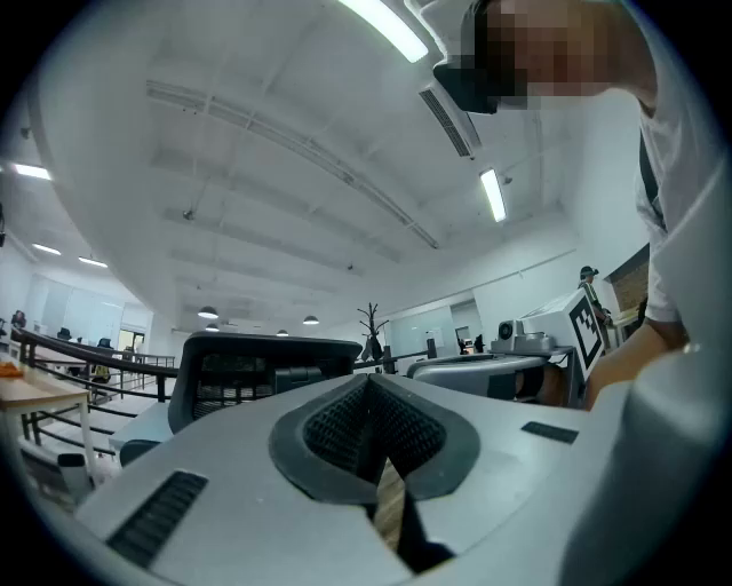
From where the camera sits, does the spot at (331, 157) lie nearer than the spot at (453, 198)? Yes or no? Yes.
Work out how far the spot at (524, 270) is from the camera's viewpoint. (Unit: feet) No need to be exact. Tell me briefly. About 12 feet from the camera.
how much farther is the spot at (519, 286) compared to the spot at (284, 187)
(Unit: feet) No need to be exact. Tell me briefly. It's 2 feet farther away.
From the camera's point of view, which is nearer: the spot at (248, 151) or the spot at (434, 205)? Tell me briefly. It's the spot at (248, 151).
